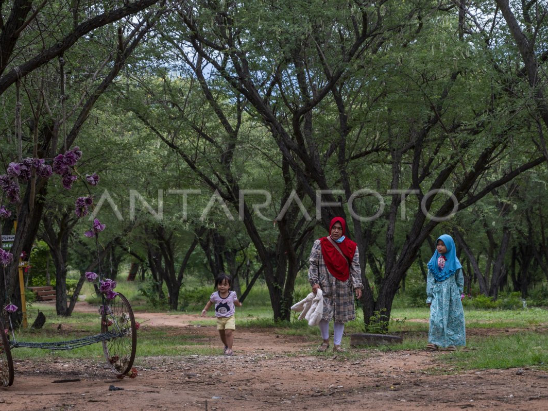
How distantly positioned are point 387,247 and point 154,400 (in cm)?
1673

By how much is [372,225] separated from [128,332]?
42135mm

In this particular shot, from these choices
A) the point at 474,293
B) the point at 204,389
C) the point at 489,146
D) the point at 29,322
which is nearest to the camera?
the point at 204,389

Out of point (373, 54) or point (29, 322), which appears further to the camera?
point (29, 322)

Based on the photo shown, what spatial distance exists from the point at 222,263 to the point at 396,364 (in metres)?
50.0

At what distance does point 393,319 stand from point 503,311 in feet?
41.9

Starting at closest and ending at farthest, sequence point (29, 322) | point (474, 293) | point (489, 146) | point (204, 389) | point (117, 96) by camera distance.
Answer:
point (204, 389) < point (489, 146) < point (117, 96) < point (29, 322) < point (474, 293)

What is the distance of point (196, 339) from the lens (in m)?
28.5

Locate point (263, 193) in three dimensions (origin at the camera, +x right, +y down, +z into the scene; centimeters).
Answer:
(-29, -33, 3816)

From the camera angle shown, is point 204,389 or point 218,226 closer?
point 204,389

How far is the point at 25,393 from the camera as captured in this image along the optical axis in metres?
12.8

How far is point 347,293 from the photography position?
20985 millimetres

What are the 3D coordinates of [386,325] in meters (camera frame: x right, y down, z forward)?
(2.12, 2.28, 26.38)

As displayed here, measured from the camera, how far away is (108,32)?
75.4ft

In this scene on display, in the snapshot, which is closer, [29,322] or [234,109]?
[234,109]

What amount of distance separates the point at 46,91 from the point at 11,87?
3650 mm

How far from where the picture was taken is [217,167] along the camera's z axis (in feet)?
109

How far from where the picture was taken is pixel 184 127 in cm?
3203

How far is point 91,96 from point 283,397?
382 inches

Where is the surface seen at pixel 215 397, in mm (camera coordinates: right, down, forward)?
(-531, 1732, 12531)

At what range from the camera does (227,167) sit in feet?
112

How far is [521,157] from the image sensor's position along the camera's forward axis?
29.2m

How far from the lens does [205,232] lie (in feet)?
198
